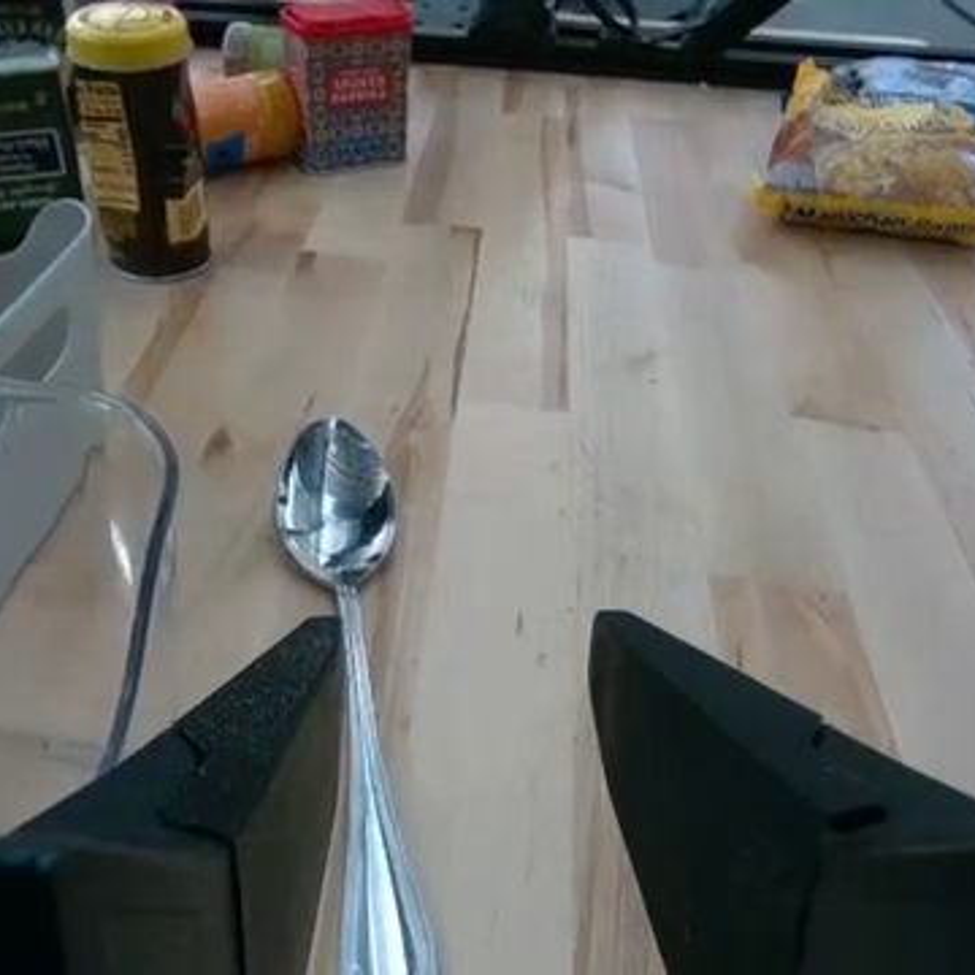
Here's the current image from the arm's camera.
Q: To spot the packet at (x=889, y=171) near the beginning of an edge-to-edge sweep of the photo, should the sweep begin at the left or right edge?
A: right
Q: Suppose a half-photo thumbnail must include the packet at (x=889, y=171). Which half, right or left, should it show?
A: right
